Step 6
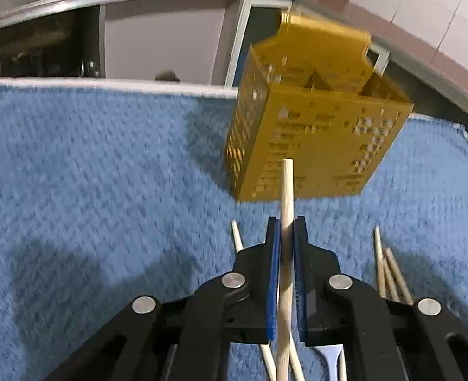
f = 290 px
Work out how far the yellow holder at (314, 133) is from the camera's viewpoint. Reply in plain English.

I'd say 22.7 cm.

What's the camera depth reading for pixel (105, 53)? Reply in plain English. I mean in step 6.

83.4 cm or so.

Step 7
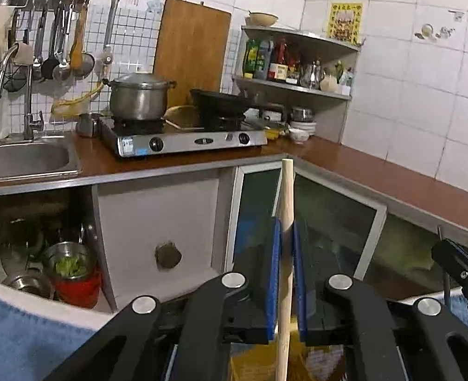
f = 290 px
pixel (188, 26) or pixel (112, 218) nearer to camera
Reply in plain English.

Going with pixel (112, 218).

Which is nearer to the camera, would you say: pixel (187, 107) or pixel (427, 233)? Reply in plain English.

Should be pixel (427, 233).

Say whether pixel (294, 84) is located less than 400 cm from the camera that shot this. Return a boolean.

True

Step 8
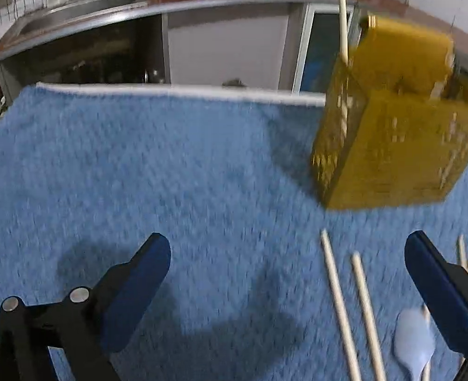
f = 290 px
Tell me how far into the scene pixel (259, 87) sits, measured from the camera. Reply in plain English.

Roughly 124.9 cm from the viewpoint.

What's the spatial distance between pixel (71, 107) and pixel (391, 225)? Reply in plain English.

42.7 cm or so.

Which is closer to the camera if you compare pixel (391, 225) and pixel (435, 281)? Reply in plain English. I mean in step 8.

pixel (435, 281)

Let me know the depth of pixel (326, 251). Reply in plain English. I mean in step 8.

I'd estimate 22.7 cm.

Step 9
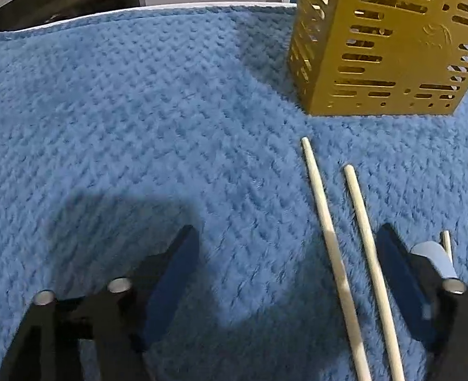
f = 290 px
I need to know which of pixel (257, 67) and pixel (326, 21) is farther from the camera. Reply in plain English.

The farther one is pixel (257, 67).

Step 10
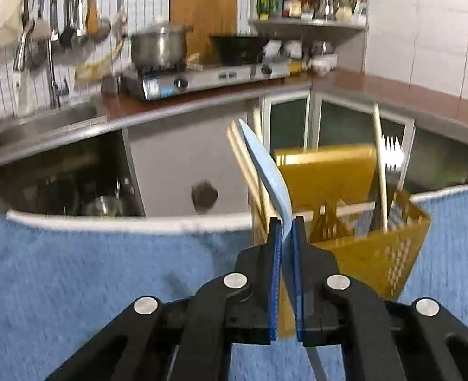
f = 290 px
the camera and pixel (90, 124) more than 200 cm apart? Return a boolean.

False

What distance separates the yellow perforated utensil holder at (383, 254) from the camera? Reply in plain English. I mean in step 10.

About 21.5 cm.

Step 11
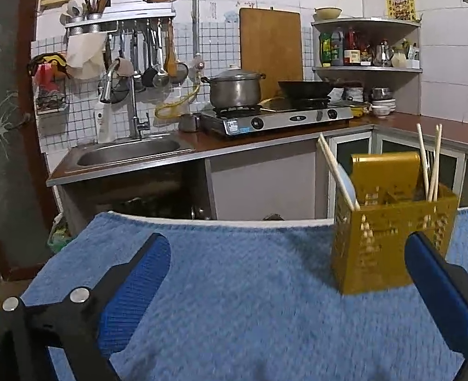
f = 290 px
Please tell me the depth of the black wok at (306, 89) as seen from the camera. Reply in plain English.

About 136.0 cm.

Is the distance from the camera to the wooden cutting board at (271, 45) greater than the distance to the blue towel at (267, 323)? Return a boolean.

True

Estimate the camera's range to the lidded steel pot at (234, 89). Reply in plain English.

The lidded steel pot at (234, 89) sits about 121.1 cm away.

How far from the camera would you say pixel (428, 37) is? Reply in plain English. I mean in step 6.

Looks like 113.4 cm.

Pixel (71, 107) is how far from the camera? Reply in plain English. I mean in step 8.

Roughly 35.3 cm from the viewpoint.

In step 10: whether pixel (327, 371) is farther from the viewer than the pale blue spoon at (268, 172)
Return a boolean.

True

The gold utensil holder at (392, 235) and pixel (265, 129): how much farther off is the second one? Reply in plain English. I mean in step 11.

It's 88.8 cm farther away.

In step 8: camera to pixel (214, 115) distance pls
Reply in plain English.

That's 35.0 cm.

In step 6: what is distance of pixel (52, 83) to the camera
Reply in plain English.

Estimated at 34.2 cm.

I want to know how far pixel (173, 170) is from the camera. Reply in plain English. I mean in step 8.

I'd say 28.6 cm.

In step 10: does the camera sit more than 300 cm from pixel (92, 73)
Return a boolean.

False

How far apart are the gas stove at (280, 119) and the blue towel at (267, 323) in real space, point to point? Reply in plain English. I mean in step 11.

About 102.4 cm apart.

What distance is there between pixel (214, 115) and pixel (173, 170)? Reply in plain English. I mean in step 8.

It comes to 10.3 cm.

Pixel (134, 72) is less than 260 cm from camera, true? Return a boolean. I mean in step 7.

True

